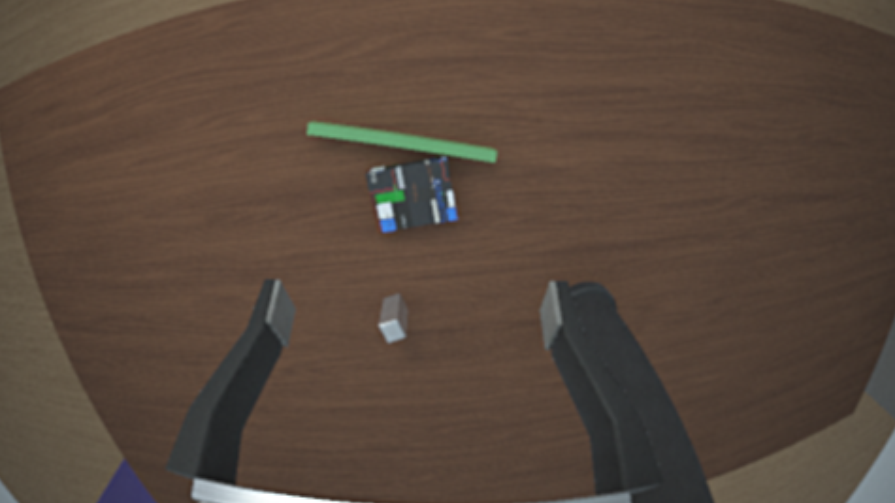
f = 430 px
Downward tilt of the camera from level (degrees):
68 deg
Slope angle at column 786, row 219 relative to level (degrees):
0 deg
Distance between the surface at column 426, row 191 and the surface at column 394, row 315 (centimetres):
14.9 cm
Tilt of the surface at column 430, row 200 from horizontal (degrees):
0 deg
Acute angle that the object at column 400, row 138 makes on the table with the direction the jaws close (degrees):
10 deg
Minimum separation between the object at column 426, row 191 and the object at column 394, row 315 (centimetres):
9.1 cm
